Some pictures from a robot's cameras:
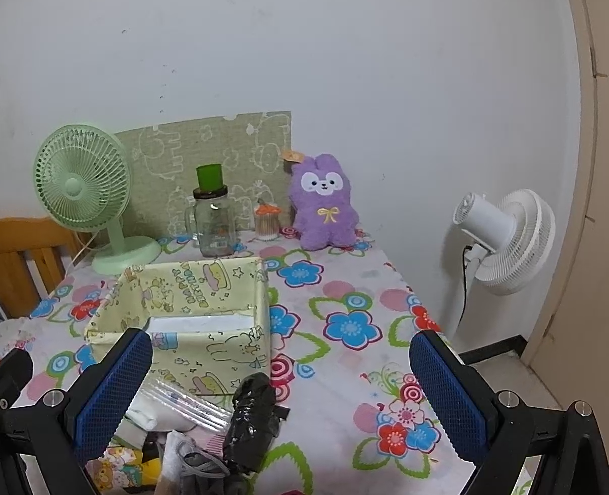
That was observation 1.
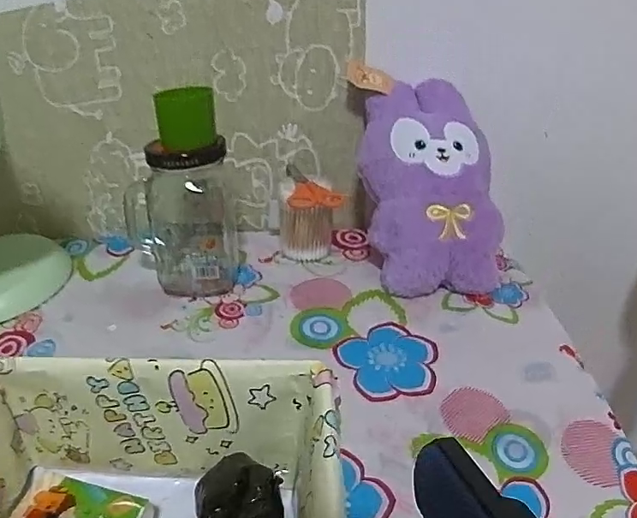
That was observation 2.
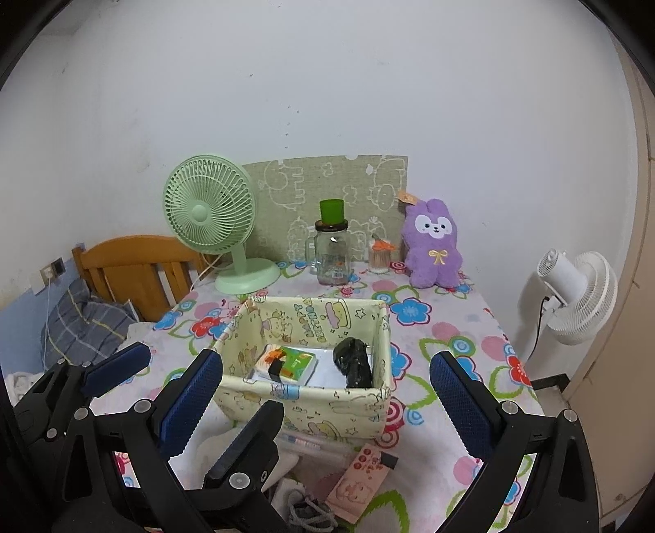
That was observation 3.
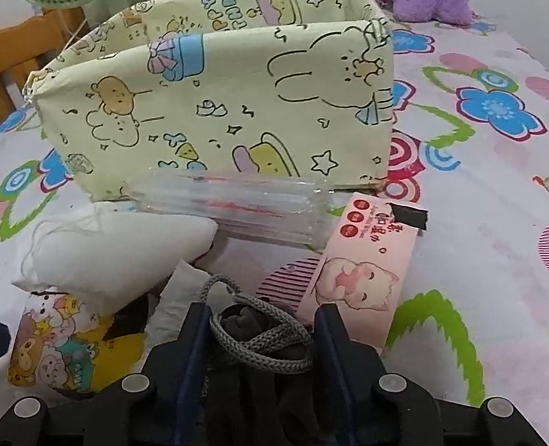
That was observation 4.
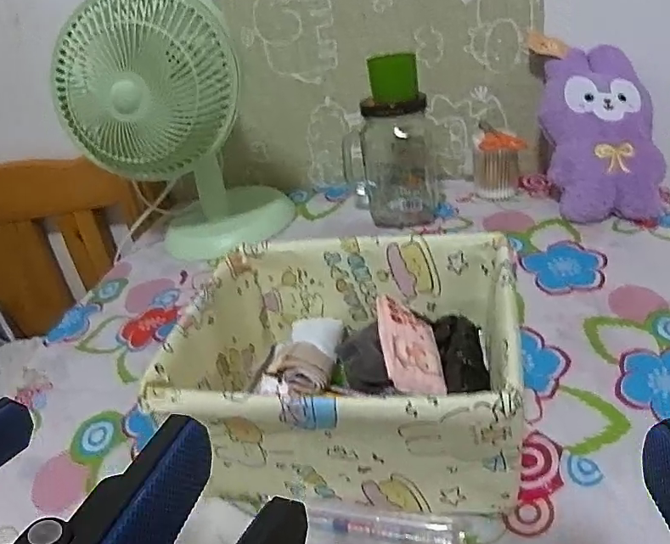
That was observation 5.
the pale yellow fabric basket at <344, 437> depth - 0.238 m
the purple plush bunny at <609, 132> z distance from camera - 0.486 m
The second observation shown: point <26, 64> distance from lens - 0.487 m
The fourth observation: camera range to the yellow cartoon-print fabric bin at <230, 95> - 0.163 m
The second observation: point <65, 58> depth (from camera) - 0.493 m
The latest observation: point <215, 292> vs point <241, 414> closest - point <241, 414>
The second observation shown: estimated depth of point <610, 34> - 0.536 m
